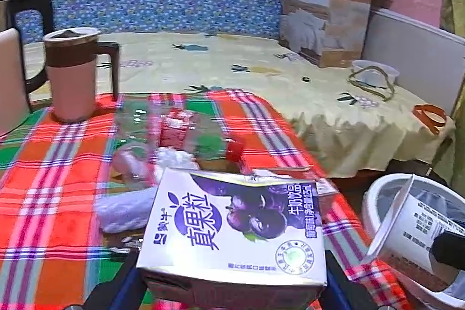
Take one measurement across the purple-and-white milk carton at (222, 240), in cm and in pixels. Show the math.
True size: about 6.6 cm
Opposite edges: (144, 234), (323, 248)
Apparent size = sqrt((323 - 144)^2 + (248 - 234)^2) = 180 px
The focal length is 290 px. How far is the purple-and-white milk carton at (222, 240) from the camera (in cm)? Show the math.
Distance from the camera = focal length * true size / apparent size = 290 * 6.6 / 180 = 10.6 cm
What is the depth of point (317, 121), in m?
0.718
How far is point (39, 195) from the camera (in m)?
0.259
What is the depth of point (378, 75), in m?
1.089
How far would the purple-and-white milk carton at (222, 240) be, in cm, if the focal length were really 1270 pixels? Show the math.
Distance from the camera = focal length * true size / apparent size = 1270 * 6.6 / 180 = 46.6 cm
